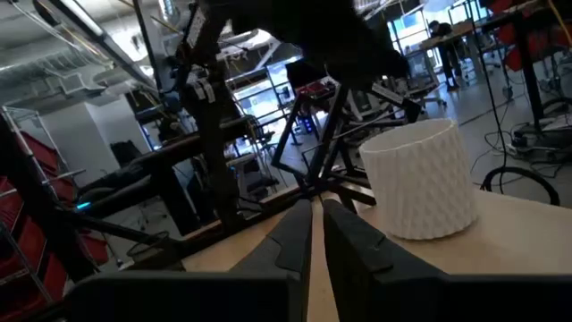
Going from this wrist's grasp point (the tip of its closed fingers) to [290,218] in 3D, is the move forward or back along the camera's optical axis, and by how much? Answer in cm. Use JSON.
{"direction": "back", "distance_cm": 2.4}

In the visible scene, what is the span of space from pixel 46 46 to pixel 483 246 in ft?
14.354

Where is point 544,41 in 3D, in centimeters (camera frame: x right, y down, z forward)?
(214.5, -100.3, 241.2)

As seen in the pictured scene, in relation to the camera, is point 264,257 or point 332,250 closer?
point 264,257

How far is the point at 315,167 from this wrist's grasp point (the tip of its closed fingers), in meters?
0.403

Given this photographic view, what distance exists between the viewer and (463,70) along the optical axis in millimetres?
3976

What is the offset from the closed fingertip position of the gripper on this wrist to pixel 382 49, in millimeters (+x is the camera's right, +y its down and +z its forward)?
(68, -112, 133)

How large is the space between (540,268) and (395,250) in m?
0.282

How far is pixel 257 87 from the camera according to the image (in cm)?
422.6

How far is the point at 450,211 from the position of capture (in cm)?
35.4

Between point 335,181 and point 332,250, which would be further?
point 335,181

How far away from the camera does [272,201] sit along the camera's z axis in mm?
793

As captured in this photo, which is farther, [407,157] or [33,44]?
[33,44]

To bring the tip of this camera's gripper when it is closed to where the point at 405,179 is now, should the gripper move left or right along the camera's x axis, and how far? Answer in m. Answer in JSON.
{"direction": "right", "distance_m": 0.130}

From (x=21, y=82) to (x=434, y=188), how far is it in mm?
4620

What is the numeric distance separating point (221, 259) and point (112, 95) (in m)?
3.936

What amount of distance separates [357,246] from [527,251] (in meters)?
0.304

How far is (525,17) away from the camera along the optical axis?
2229 mm

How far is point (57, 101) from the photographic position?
347.0 centimetres

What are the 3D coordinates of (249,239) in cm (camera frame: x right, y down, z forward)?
(-8.9, 17.7, 66.1)

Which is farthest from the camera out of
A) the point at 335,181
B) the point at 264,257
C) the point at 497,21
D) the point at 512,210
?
the point at 497,21

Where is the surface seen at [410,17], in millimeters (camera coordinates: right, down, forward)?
(1717, -2026, 4058)

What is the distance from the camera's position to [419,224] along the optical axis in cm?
36.2

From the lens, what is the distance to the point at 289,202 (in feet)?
2.546

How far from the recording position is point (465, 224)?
13.93 inches

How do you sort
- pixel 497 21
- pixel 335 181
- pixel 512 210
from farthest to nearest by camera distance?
pixel 497 21
pixel 335 181
pixel 512 210
